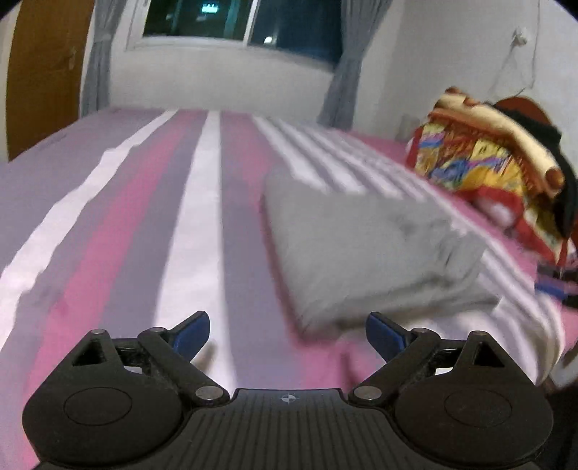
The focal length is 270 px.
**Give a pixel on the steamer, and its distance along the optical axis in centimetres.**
No steamer visible

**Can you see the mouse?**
No

